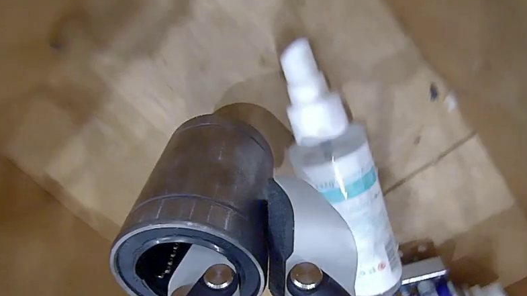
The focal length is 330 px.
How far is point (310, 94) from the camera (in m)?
0.142
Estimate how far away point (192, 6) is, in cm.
15.3
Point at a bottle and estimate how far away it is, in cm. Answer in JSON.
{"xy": [329, 156], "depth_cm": 14.6}
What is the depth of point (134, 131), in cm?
18.5
